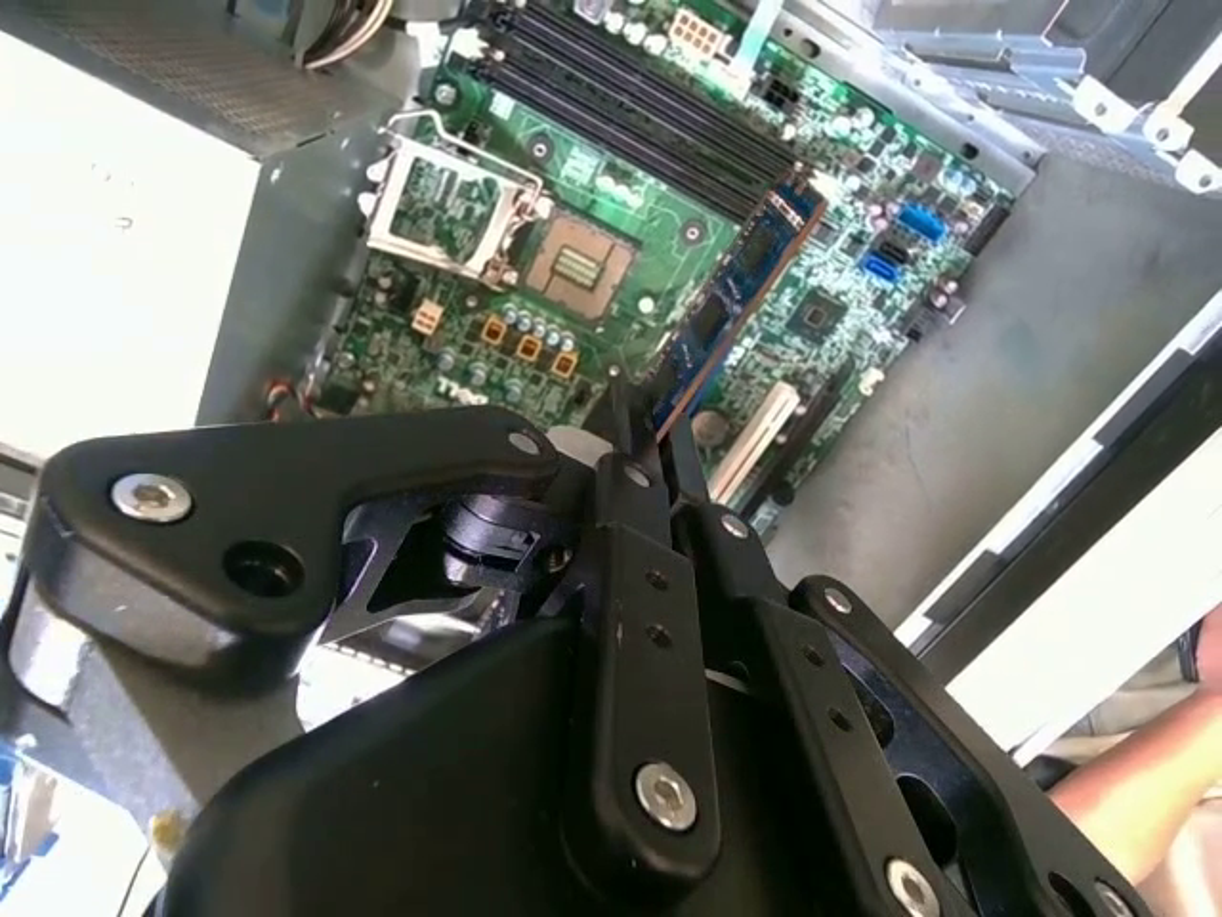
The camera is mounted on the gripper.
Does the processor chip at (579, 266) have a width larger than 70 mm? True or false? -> False.
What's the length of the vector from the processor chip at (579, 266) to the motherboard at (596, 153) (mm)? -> 49 mm.
